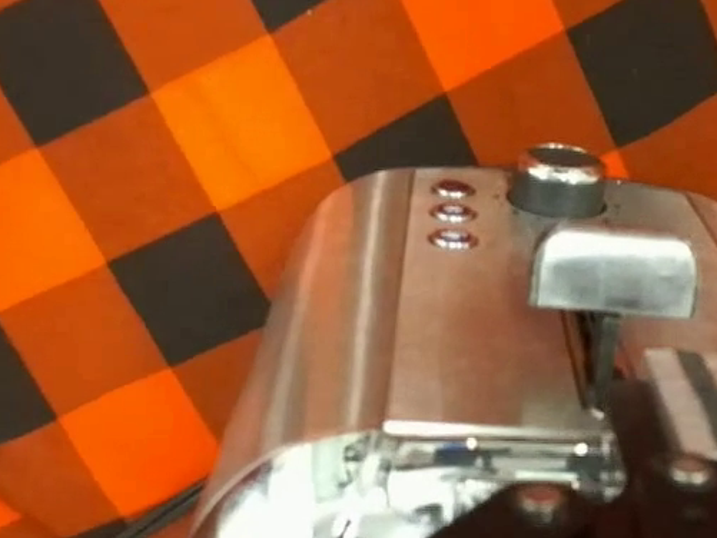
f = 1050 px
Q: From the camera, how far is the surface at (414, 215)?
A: 276 mm
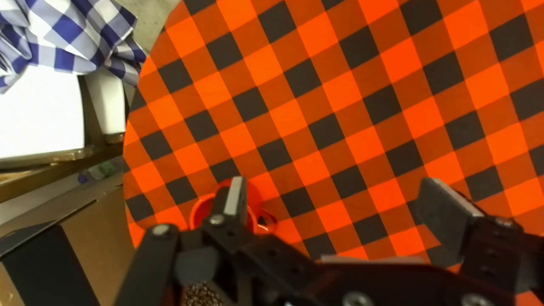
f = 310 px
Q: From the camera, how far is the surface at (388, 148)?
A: 434 mm
